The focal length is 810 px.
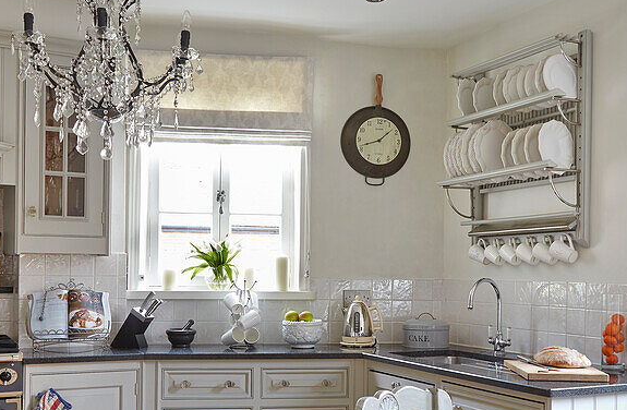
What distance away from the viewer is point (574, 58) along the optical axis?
3.66 metres

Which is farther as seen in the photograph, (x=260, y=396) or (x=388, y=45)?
(x=388, y=45)

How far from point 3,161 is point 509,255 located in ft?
8.18

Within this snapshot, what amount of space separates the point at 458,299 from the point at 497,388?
1.59 meters

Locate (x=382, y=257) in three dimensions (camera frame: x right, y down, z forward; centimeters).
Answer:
(40, 31, 462)

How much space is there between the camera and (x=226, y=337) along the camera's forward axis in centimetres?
412

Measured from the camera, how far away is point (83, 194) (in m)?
4.10

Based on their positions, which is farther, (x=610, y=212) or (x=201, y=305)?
(x=201, y=305)

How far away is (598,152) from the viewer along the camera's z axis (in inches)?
140

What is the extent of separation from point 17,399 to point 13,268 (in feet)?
2.62

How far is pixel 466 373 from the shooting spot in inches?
123

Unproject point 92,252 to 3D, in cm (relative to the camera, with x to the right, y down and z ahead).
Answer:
(-110, 24, 408)

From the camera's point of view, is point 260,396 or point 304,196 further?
point 304,196

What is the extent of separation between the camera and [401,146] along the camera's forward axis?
468 cm

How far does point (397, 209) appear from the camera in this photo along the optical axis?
467cm

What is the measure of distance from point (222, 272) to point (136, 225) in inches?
20.6

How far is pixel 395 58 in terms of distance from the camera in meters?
4.74

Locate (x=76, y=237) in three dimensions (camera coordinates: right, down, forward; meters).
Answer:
(-1.17, 0.16, 4.04)

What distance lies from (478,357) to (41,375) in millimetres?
2046

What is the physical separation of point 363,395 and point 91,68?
2.05 metres

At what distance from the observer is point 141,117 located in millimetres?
2815
